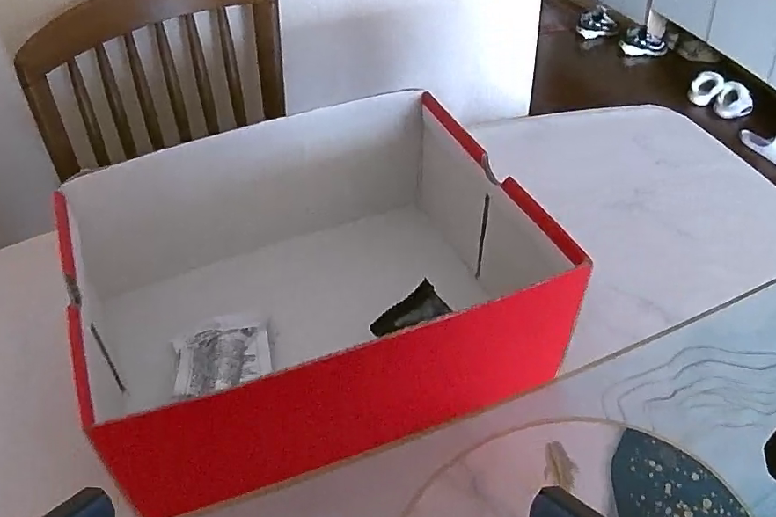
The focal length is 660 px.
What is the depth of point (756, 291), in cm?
45.7
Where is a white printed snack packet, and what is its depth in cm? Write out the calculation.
Location: (224, 352)
Opposite edges: (177, 361), (270, 347)
Size in pixels = √((270 − 177)² + (361 − 347)²) = 94 px
Real size ≈ 6.1 cm
Depth = focal length × real size / size in pixels = 660 × 6.1 / 94 = 42.8 cm
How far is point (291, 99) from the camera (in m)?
1.228
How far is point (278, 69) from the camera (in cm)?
109.3
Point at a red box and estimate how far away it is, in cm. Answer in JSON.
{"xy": [308, 221], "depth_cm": 51.1}
